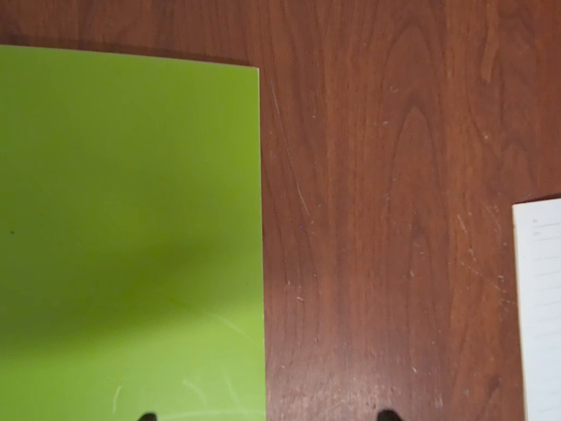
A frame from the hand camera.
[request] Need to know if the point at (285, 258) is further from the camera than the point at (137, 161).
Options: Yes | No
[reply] Yes
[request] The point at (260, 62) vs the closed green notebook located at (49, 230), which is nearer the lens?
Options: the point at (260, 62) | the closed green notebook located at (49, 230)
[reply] the closed green notebook located at (49, 230)
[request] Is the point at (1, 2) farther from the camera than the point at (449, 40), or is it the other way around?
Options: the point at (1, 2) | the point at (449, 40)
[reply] the point at (449, 40)
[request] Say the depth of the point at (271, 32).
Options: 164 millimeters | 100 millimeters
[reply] 164 millimeters
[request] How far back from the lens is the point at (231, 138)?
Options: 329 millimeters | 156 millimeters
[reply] 156 millimeters
